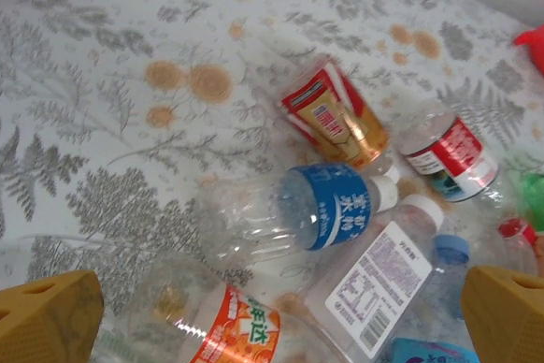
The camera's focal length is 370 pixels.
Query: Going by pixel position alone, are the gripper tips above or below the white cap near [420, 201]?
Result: below
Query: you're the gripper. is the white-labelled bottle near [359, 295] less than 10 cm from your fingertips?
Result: nope
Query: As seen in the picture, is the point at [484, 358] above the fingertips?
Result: nope
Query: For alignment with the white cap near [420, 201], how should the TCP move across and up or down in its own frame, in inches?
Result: 5.0 in right, 4.4 in down
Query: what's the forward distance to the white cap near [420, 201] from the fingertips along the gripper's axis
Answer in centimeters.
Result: 20.9 cm
